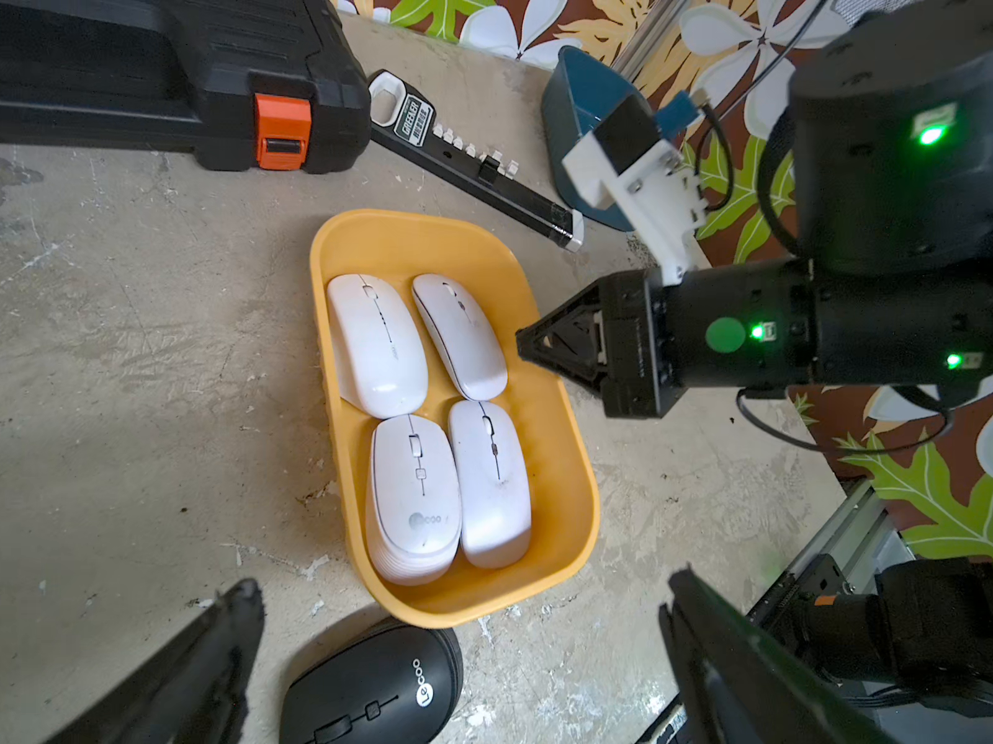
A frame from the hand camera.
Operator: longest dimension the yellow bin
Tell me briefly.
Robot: Probably 246 millimetres.
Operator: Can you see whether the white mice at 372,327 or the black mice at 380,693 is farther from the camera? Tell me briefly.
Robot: The white mice, it's more distant.
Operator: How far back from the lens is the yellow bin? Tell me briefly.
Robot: 317 millimetres, roughly.
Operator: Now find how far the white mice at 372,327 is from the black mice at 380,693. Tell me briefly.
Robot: The distance is about 196 millimetres.
